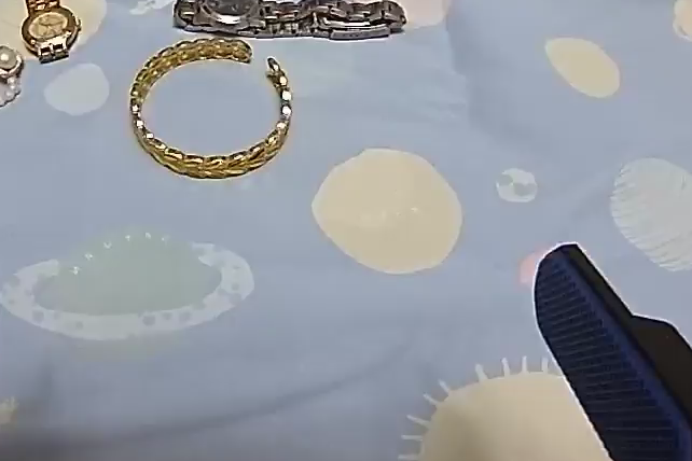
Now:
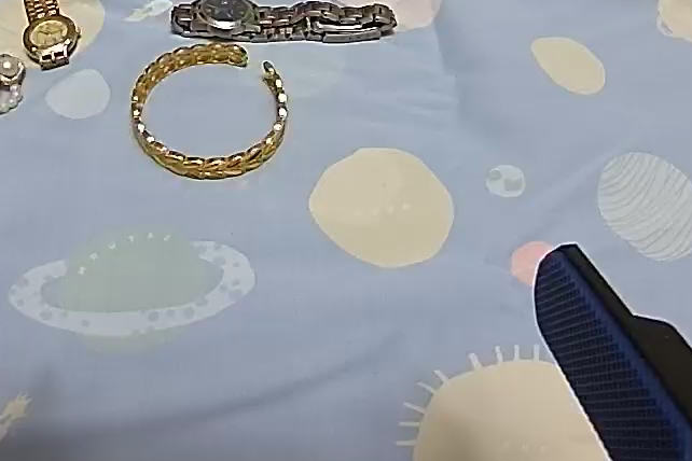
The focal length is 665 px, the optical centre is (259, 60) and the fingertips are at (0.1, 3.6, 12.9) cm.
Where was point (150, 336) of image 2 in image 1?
[146, 340]
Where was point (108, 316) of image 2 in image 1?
[102, 318]
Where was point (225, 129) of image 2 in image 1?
[227, 127]
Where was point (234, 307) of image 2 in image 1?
[232, 311]
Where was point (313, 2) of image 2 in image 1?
out of view
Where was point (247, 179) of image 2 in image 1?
[248, 179]
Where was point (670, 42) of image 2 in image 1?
[687, 45]
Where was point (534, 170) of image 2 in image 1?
[545, 175]
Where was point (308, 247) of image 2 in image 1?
[311, 251]
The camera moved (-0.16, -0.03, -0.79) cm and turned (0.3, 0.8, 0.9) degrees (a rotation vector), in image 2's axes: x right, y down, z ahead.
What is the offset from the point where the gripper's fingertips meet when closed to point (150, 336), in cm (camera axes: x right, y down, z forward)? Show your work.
Match in image 1: (146, 340)
Lens distortion: large, but it has little effect on this depth
With the camera's turn undone = (146, 340) rotated by (-0.3, -0.8, -0.9) degrees = (141, 347)
Parallax in y = 347 - 336 = 11 px
Pixels from centre = 347 - 60 = 287 px
Depth = (focal length * move down - pixels from centre * move ahead) / parallax = (665 * (-0.03) - 287 * (-0.79)) / 11 = (-19.95 - (-226.73)) / 11 = 206.78 / 11 = 18.8 cm
Right of the camera ~ -3.3 cm
Down from the camera ~ 8.4 cm
Offset = (right, down, depth) - fingertips = (-3.3, 8.4, 18.8) - (0.1, 3.6, 12.9) = (-3.4, 4.8, 5.9) cm
Would the fingertips close on that exact spot? no
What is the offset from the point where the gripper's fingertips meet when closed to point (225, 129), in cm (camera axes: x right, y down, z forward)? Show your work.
Match in image 1: (227, 127)
Lens distortion: small
With the camera's turn undone = (227, 127) rotated by (-0.3, -0.8, -0.9) degrees = (219, 131)
Parallax in x = 219 - 225 = -6 px, too small to triangulate
Depth by eye ~ 23.6 cm
Right of the camera = (x - centre x) * depth / focal length = (225 - 259) * 23.6 / 665 = -1.2 cm
Down from the camera = (y - centre y) * depth / focal length = (129 - 60) * 23.6 / 665 = 2.4 cm
Offset = (right, down, depth) - fingertips = (-1.2, 2.4, 23.6) - (0.1, 3.6, 12.9) = (-1.3, -1.2, 10.7) cm
Would the fingertips close on that exact spot? no
